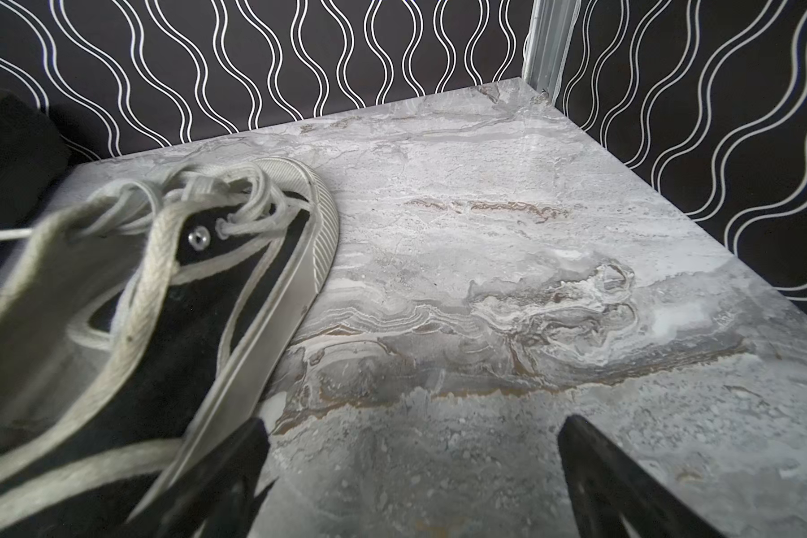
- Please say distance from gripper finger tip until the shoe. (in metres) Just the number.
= 0.10
